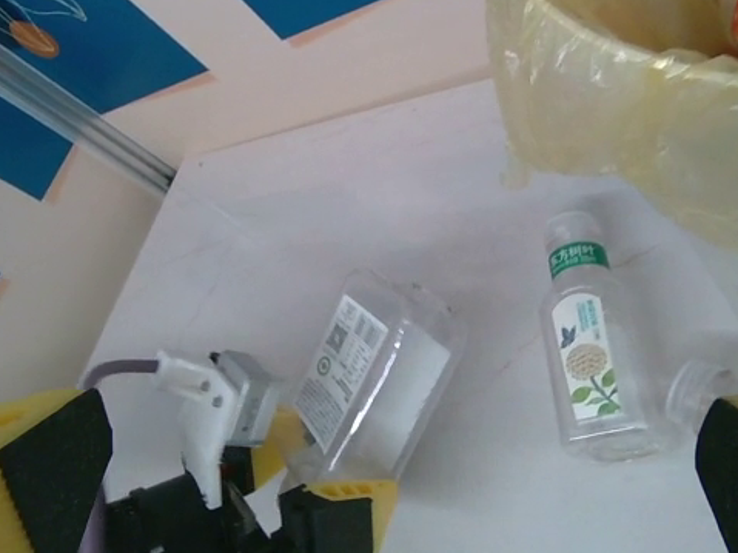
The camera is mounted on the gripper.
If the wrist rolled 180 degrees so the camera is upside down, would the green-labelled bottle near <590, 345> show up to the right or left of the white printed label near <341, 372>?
left
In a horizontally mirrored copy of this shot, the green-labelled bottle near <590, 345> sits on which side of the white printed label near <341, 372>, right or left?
left
